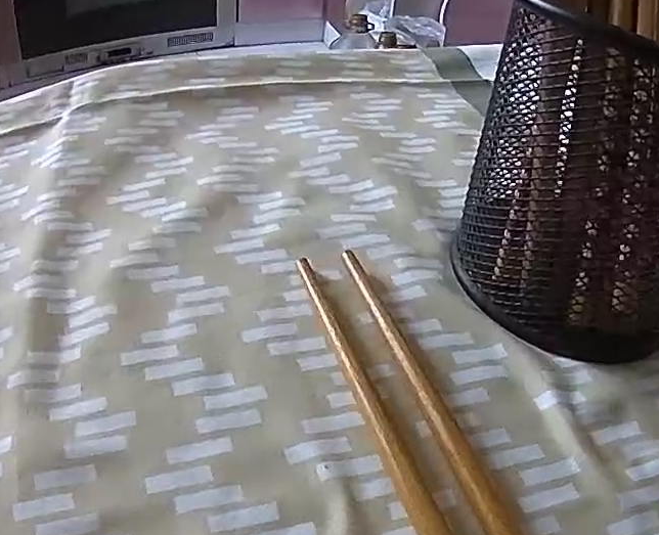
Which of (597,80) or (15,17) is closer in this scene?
(597,80)

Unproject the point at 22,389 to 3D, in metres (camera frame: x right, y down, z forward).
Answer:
(-0.086, 0.029, 0.159)

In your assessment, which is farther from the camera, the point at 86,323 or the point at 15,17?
the point at 15,17

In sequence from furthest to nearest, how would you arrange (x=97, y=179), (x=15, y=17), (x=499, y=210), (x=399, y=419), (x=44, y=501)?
(x=15, y=17) > (x=97, y=179) > (x=499, y=210) > (x=399, y=419) > (x=44, y=501)

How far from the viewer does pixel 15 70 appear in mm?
2151

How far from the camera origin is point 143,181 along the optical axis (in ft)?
0.787

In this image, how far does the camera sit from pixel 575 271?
165mm

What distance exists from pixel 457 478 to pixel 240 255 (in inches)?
4.06

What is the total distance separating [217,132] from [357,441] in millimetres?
169

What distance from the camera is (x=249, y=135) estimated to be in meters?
0.271

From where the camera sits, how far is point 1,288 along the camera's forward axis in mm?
190

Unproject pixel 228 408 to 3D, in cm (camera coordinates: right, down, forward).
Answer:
(-2.6, 3.5, 15.8)

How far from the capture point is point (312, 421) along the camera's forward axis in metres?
0.156

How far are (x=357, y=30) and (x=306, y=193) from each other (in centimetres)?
159.7

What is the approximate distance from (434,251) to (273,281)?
5.6 centimetres

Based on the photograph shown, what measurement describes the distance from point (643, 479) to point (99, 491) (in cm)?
13.9

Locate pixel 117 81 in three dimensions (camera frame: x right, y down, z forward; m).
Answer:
(-0.105, -0.097, 0.295)

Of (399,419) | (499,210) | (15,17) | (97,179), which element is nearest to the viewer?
(399,419)

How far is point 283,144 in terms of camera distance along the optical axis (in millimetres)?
264

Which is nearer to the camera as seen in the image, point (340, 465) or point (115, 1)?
point (340, 465)

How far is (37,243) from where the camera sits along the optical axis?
0.206 metres

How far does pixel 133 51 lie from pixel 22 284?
2.372 meters

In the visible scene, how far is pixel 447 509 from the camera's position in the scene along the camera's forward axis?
0.447 feet
